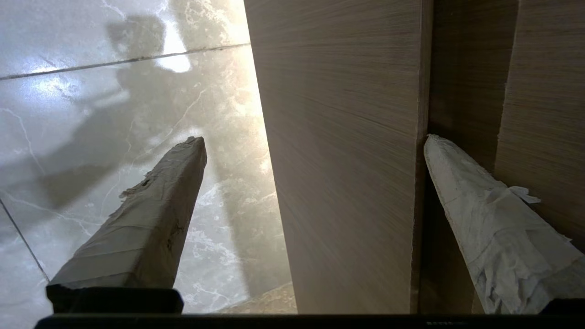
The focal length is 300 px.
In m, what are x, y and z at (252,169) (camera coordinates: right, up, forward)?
(-0.083, -0.010, 0.595)

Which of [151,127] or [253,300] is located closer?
[151,127]

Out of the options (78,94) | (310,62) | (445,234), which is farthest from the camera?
(78,94)

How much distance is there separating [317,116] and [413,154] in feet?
0.292

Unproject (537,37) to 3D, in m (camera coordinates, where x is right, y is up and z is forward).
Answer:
(0.071, 0.037, 0.085)

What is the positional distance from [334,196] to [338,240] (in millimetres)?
38

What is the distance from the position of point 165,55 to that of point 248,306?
56.2 centimetres

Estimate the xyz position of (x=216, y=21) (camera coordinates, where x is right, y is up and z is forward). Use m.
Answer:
(-0.128, 0.238, 0.486)

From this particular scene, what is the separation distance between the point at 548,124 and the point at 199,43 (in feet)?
1.639

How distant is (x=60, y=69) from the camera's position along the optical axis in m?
0.434

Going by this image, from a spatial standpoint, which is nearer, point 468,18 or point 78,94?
point 468,18

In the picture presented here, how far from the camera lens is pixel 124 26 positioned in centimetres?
44.4

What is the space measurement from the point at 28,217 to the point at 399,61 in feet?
2.019

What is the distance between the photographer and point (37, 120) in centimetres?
44.3

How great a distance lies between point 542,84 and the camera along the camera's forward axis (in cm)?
8.6

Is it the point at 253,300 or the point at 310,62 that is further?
the point at 253,300

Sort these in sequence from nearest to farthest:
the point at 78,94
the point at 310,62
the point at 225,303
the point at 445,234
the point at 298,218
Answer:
the point at 445,234 < the point at 310,62 < the point at 298,218 < the point at 78,94 < the point at 225,303

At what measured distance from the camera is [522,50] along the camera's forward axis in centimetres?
8.9

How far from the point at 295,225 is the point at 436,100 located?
230 millimetres

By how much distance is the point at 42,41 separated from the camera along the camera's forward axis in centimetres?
41.6

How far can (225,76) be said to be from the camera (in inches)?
20.41

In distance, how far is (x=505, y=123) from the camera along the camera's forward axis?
99mm

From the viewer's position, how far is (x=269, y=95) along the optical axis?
29.3 centimetres
